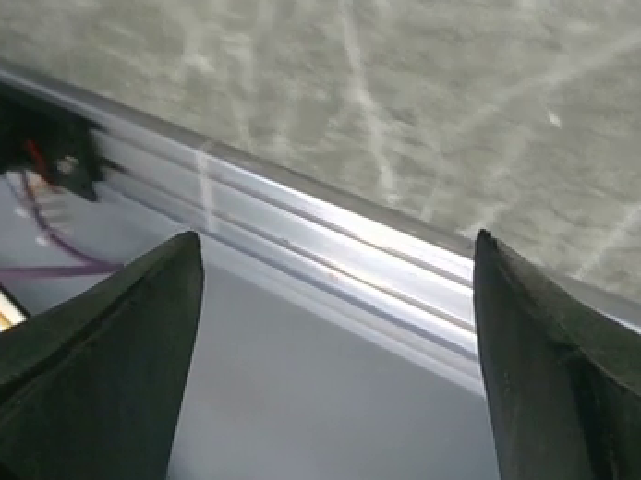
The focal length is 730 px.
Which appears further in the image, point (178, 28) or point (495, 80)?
point (178, 28)

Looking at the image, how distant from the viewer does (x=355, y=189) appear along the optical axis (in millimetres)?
360

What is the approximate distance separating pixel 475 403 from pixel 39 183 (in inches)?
15.21

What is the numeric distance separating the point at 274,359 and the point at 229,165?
0.515 ft

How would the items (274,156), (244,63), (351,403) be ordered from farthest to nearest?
(351,403), (274,156), (244,63)

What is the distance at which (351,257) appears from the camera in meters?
0.392

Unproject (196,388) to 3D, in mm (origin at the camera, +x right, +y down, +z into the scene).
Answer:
(-102, 123, 629)

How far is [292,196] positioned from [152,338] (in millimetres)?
278

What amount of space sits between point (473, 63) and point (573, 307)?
190 millimetres

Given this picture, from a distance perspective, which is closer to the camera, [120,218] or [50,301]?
[120,218]

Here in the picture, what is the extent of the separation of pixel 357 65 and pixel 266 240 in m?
0.151

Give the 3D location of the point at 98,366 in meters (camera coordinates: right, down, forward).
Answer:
(-0.028, 0.016, 0.097)

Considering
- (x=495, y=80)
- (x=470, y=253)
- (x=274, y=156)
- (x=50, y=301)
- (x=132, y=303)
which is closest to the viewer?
(x=132, y=303)

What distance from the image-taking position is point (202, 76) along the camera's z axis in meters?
0.385

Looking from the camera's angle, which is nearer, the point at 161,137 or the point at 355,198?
the point at 355,198

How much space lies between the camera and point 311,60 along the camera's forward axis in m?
0.328

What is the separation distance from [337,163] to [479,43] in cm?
11.0

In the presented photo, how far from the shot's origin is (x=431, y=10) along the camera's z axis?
0.892ft

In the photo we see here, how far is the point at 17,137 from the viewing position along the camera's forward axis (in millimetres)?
532

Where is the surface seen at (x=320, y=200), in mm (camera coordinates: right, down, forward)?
(0, -21, 381)

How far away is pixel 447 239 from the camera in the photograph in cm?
33.9

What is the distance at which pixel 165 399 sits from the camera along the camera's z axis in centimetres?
12.8

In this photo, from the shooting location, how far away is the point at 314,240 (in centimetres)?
40.3
